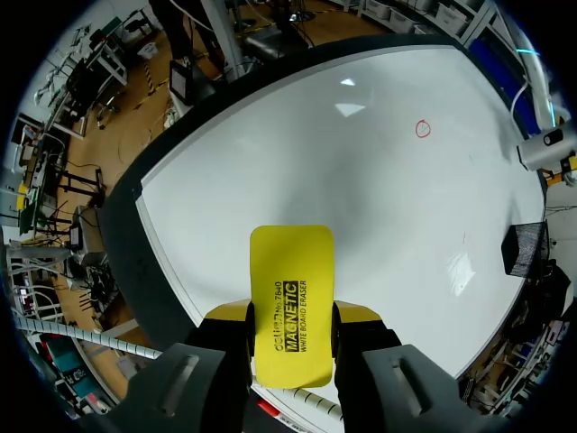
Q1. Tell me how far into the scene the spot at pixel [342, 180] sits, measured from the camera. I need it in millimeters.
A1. 192 millimeters.

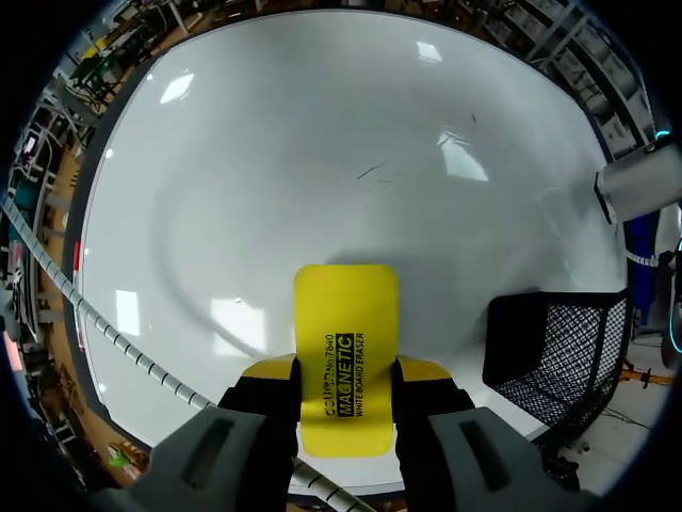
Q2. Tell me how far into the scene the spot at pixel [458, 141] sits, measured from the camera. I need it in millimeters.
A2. 151 millimeters.

